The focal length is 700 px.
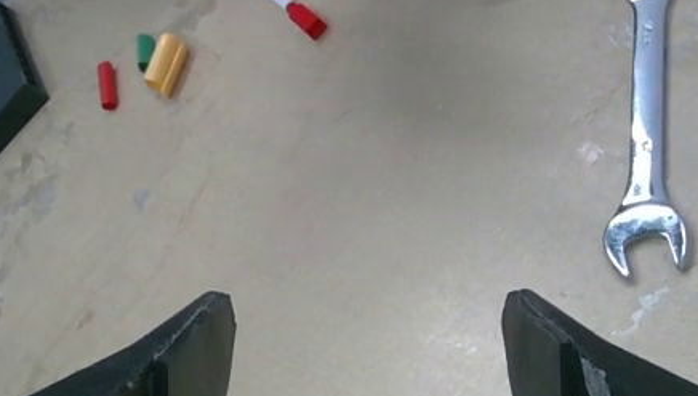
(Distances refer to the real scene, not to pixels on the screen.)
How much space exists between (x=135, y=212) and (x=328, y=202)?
160 mm

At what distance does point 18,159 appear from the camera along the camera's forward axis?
1.911 ft

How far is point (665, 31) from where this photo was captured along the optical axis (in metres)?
0.324

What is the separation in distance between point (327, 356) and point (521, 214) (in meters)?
0.123

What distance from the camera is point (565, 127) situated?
1.099 feet

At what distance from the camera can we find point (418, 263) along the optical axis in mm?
352

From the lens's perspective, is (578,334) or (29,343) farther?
(29,343)

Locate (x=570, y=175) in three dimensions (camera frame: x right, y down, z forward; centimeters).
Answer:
(10.5, -1.1, 32.5)

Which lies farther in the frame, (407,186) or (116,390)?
(407,186)

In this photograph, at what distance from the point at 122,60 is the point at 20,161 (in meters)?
0.123

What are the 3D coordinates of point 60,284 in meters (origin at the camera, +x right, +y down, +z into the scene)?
(-0.203, 0.061, 0.497)

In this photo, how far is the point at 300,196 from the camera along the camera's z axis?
1.340 ft

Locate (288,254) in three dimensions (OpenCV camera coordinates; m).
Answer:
(-0.034, 0.032, 0.398)

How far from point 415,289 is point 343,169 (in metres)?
0.088

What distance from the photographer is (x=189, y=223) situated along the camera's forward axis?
45.1 centimetres

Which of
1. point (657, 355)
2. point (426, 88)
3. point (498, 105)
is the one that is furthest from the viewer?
point (426, 88)

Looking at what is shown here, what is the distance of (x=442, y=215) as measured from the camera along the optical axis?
13.94 inches

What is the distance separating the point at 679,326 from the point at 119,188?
376mm

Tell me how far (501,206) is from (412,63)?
0.358 feet

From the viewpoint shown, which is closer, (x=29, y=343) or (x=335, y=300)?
(x=335, y=300)

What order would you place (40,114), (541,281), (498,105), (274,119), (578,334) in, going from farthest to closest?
(40,114) > (274,119) > (498,105) > (541,281) > (578,334)

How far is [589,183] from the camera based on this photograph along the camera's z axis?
1.046 ft

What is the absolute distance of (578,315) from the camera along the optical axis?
30.1cm
